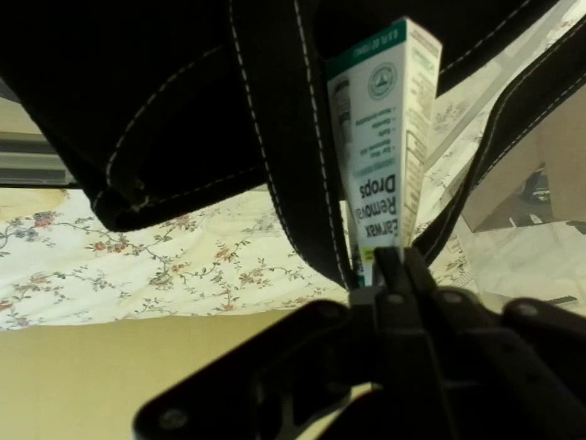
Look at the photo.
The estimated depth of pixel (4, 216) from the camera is 22.5in.
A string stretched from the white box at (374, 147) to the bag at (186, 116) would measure 3.2in.
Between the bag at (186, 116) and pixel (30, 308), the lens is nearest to the bag at (186, 116).
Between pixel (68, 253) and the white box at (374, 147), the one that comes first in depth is the white box at (374, 147).
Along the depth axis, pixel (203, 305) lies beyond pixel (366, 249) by 29.1in.
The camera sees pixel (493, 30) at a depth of 8.1in.
